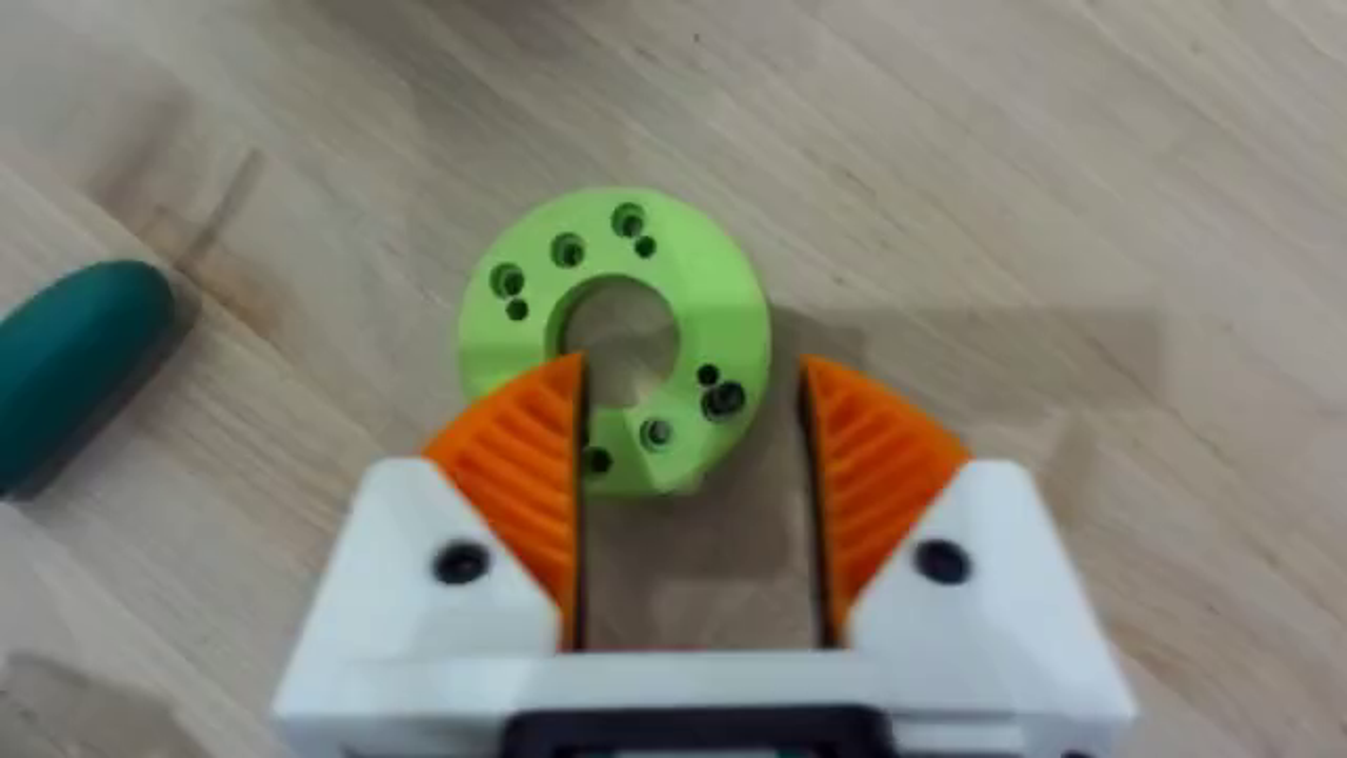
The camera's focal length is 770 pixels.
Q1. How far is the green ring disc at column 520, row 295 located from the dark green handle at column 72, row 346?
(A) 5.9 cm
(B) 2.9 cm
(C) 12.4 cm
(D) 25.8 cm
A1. (C)

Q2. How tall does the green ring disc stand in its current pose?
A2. 2.0 cm

